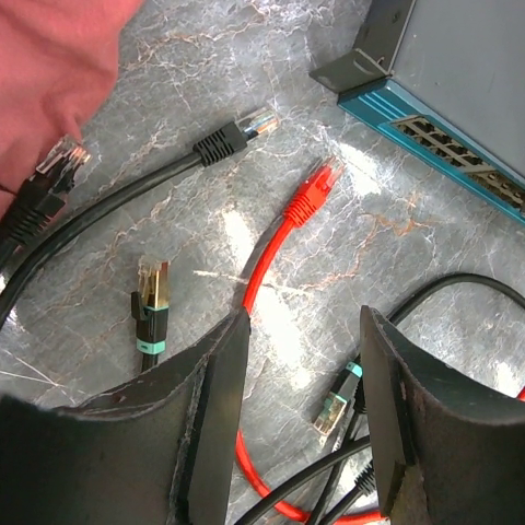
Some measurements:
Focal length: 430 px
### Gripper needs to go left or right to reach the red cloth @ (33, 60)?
left

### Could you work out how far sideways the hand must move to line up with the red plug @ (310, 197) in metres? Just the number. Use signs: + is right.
0.003

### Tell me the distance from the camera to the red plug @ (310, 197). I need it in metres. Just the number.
0.221

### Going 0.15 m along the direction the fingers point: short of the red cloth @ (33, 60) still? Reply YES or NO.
NO.

